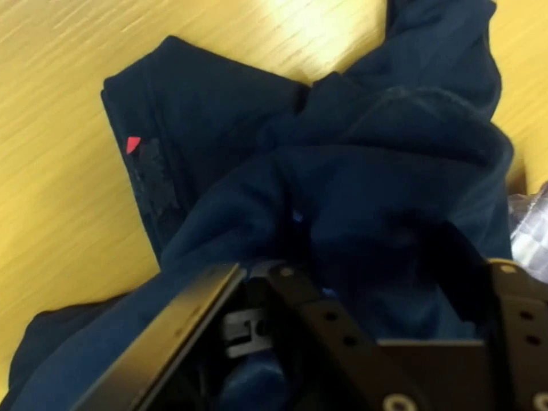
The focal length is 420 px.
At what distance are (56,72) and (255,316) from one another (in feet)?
0.46

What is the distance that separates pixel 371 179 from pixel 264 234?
0.04 metres

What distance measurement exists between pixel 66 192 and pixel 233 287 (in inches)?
4.99

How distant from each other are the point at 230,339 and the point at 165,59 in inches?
4.97

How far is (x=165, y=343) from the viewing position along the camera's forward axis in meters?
0.09

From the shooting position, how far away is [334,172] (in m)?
0.15

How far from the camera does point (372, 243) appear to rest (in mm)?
147

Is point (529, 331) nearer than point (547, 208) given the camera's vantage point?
Yes

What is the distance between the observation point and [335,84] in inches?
7.28

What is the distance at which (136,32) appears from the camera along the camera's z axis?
0.19 m

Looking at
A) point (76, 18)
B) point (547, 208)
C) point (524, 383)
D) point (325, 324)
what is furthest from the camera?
point (547, 208)

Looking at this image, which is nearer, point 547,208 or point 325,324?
point 325,324

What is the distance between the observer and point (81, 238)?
0.21 metres

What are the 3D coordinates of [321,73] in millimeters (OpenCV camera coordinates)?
(23, -65, 206)

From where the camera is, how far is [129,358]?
0.09m

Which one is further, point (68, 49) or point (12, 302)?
point (12, 302)

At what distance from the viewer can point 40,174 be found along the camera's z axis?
0.20 meters

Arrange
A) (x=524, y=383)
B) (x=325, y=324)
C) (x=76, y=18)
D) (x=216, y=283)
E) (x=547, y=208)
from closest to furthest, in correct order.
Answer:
(x=524, y=383)
(x=325, y=324)
(x=216, y=283)
(x=76, y=18)
(x=547, y=208)

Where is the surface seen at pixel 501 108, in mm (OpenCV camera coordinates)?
(132, -56, 235)

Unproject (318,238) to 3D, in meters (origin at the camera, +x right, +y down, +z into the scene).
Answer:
(0.016, 0.012, 0.151)

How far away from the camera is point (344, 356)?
0.262ft

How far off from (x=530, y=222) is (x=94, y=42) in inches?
9.01

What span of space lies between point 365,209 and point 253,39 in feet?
0.33
